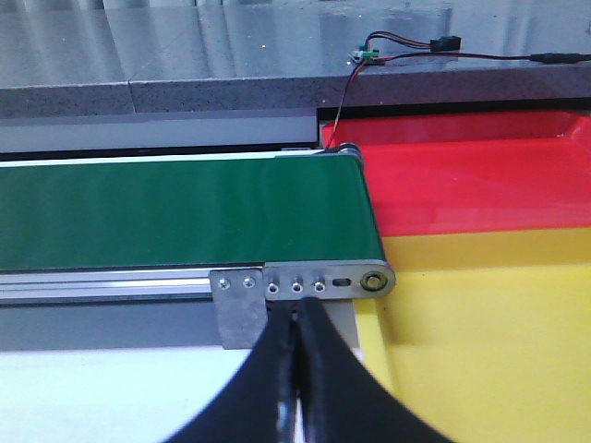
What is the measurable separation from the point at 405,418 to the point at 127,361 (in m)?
0.299

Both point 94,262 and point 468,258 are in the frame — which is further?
point 468,258

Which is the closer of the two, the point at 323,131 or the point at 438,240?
the point at 438,240

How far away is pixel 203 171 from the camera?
1.305 ft

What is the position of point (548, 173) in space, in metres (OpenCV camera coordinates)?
(0.277, -0.042, 0.506)

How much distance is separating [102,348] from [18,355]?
0.061m

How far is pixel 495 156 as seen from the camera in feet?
1.802

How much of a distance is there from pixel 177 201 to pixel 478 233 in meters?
0.240

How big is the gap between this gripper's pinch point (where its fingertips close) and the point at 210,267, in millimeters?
182

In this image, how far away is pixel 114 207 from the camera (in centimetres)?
35.5

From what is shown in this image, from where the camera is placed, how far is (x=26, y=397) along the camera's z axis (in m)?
0.299

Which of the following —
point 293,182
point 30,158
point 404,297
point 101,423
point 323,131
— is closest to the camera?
point 101,423

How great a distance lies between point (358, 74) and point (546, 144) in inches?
10.02

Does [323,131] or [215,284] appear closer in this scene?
[215,284]

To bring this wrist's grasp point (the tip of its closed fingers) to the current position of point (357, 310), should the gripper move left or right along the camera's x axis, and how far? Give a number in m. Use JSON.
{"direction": "right", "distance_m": 0.039}

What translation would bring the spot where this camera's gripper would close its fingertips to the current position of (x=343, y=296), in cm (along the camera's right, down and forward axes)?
(2.8, 2.3, 17.2)

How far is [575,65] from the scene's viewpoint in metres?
0.522

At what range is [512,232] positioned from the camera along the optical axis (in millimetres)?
360

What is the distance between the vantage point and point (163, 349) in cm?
32.8

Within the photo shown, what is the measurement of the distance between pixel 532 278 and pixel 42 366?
37.1cm

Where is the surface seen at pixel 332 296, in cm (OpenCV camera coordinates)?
(2.2, 5.4, 28.9)

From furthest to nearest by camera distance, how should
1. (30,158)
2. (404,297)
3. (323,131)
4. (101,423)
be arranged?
(30,158) > (323,131) > (404,297) > (101,423)

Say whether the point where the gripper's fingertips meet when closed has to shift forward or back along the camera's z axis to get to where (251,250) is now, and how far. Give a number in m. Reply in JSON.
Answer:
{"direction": "forward", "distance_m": 0.181}

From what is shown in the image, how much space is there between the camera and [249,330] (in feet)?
1.028

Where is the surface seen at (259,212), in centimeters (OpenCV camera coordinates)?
(-3.0, 0.1, 33.9)

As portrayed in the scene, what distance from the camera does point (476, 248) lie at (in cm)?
36.5

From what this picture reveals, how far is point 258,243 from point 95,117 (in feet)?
1.302
